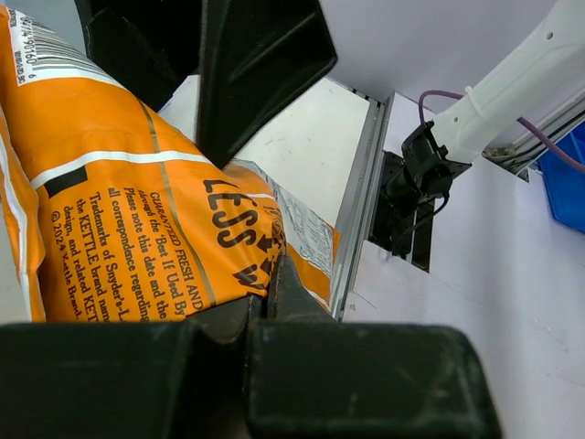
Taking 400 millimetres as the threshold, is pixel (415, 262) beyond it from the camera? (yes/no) Yes.
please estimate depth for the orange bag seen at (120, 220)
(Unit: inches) The camera is 3.9 inches from the orange bag seen at (120, 220).
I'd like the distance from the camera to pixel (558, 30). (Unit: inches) Estimated at 13.4 inches.
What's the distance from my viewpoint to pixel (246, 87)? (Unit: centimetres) It's 15.0 centimetres away.
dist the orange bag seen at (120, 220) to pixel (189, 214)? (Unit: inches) Around 0.8 inches.
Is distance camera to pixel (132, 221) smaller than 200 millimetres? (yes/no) Yes.
